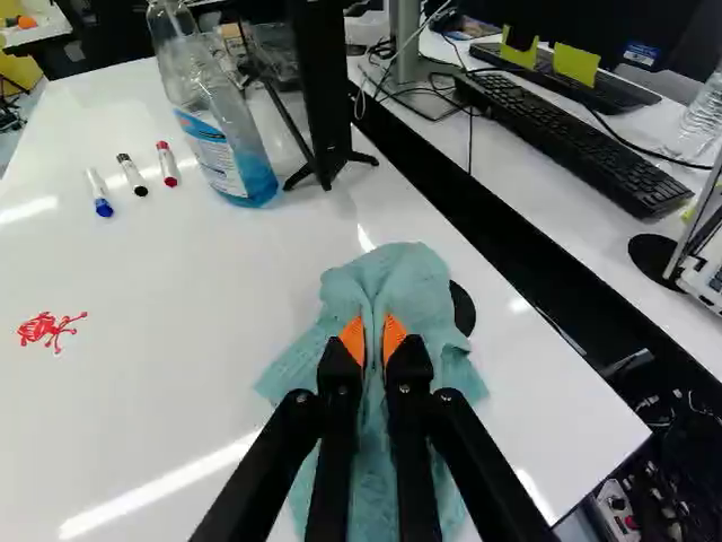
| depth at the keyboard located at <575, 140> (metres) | 0.417 |
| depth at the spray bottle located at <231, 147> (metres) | 0.304 |
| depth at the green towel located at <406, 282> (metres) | 0.201 |
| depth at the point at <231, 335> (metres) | 0.270 |
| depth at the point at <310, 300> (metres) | 0.293 |
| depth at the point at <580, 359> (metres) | 0.256 |
